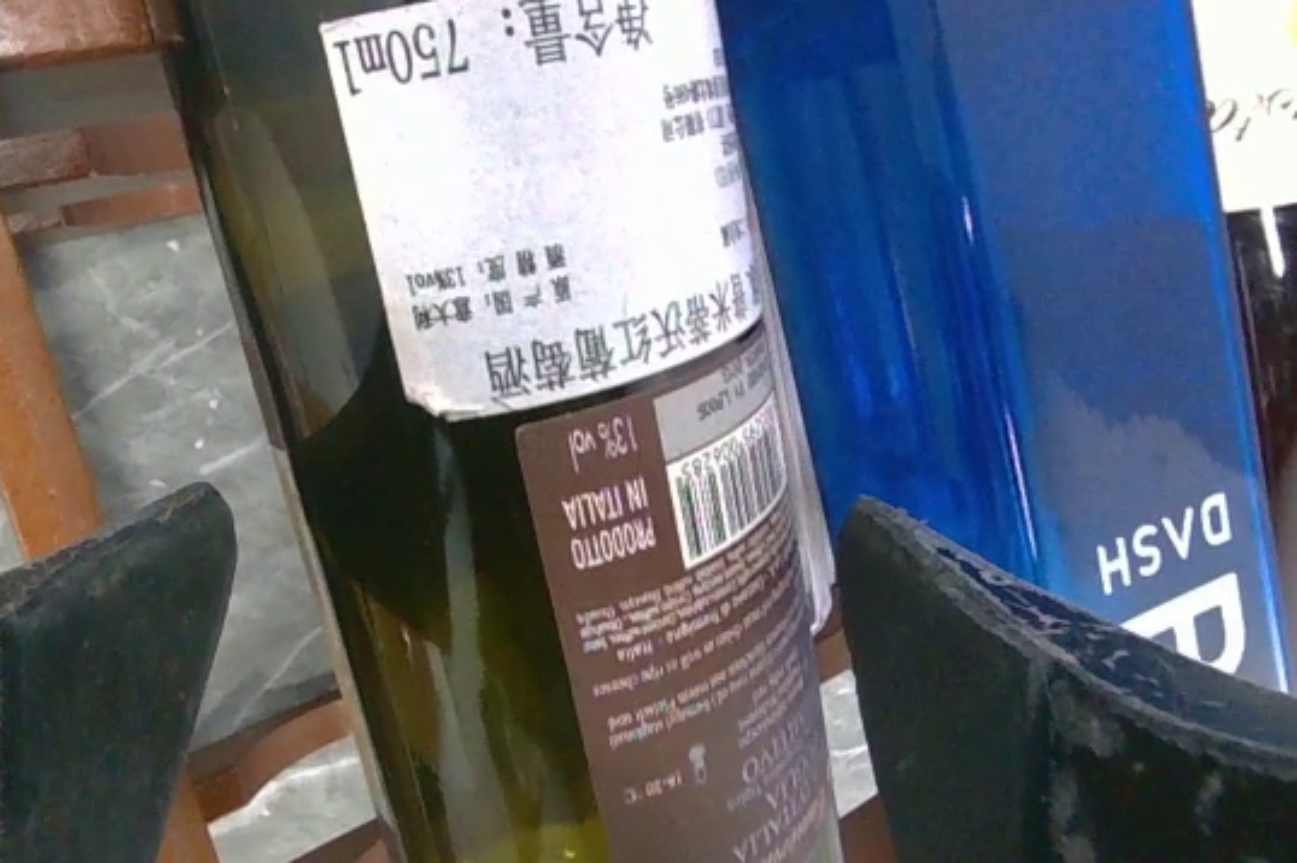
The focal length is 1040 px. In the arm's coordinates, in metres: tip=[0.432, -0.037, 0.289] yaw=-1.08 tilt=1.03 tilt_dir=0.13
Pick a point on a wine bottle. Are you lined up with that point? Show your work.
Wine bottle: pixel (452, 61)
Spot straight below the gripper: (530, 509)
Offset right in the picture: about -0.028 m
Offset up in the picture: about 0.050 m
Picture right, in the arm's axes = (cos(yaw), sin(yaw)) = (cos(-1.08), sin(-1.08)) = (0.471, -0.882)
Picture up, in the arm's axes = (-sin(yaw), cos(yaw)) = (0.882, 0.471)
Move = offset right * picture right + offset up * picture up = -0.028 * (0.471, -0.882) + 0.050 * (0.882, 0.471) = (0.031, 0.048) m
New position = tip + move = (0.432, -0.037) + (0.031, 0.048) = (0.463, 0.011) m
Length of the move = sqrt(0.031^2 + 0.048^2) = 0.057 m
Lined up (within 0.02 m)? 0.057 >= 0.02, so no
